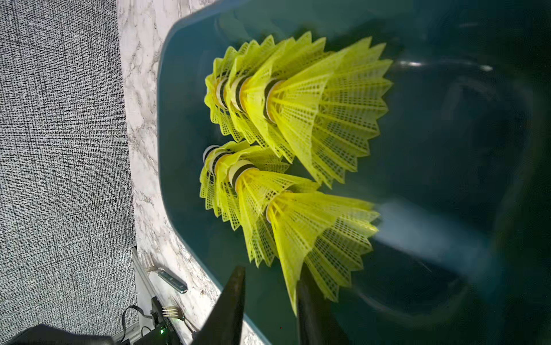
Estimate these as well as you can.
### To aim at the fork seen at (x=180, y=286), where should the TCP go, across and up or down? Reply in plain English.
Slide 16.5 cm left and 25.7 cm down.

